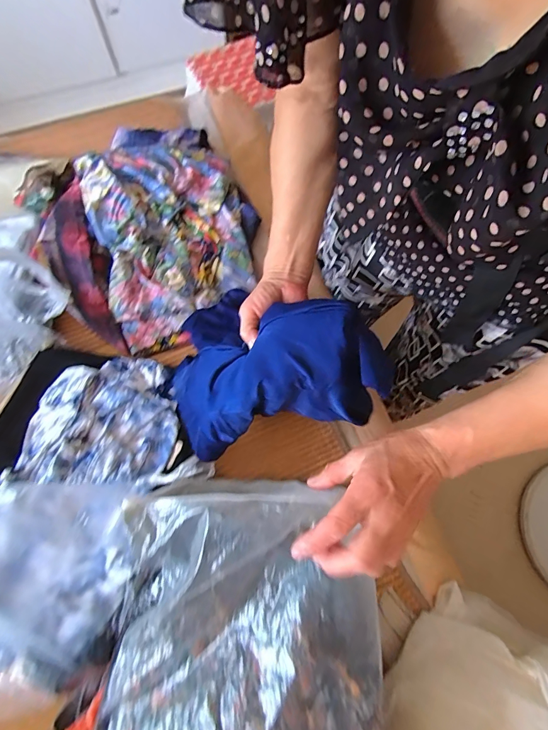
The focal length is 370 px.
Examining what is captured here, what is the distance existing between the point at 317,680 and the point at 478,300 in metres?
0.39

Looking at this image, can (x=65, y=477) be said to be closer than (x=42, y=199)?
Yes

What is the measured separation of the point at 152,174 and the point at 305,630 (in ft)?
2.09

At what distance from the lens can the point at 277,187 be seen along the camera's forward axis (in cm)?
39.2

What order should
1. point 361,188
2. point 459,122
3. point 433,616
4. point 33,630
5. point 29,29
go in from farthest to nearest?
point 29,29
point 433,616
point 33,630
point 361,188
point 459,122

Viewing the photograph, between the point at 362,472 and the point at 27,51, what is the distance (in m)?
1.54

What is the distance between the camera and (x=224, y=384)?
0.39 metres

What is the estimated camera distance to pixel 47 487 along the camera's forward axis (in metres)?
0.47

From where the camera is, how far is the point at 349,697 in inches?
13.17

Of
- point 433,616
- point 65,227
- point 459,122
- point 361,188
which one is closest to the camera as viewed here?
point 459,122

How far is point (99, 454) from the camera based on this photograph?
48.7 centimetres

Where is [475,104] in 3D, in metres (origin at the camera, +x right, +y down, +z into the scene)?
(0.089, -0.116, 0.163)

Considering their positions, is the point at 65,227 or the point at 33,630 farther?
the point at 65,227

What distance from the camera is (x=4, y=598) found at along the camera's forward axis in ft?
1.43

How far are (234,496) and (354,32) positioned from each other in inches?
13.00

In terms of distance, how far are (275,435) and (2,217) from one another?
1.848 feet

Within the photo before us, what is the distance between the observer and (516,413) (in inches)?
11.06

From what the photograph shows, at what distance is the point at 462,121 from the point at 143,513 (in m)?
0.38

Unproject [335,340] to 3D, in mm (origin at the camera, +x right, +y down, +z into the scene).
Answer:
(58, -23, 347)

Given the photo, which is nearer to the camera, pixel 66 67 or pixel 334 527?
pixel 334 527

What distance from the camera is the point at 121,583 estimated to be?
45.3cm

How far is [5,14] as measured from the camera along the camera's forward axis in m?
1.03

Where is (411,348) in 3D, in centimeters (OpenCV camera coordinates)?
(22.1, -2.7, 59.5)
